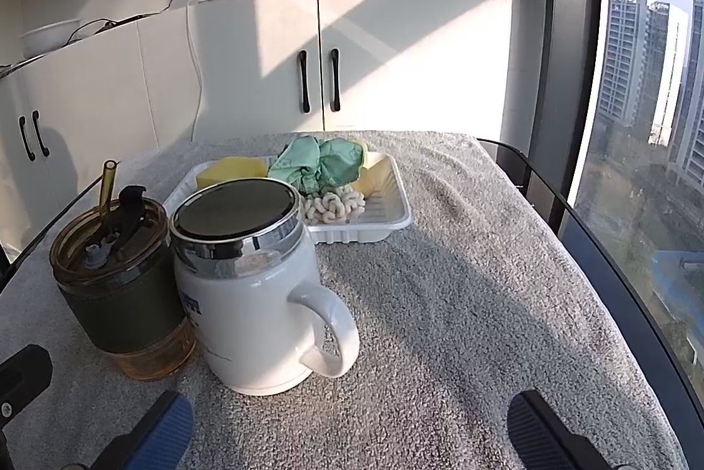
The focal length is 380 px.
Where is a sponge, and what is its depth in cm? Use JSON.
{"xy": [231, 167], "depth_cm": 41.6}
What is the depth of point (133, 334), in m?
0.214
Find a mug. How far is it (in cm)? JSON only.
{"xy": [255, 300], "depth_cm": 19.6}
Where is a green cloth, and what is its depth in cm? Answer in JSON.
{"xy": [311, 164], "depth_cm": 36.7}
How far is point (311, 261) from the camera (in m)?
0.216
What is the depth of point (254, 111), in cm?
72.2
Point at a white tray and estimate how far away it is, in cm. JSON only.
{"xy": [391, 195], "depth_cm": 42.4}
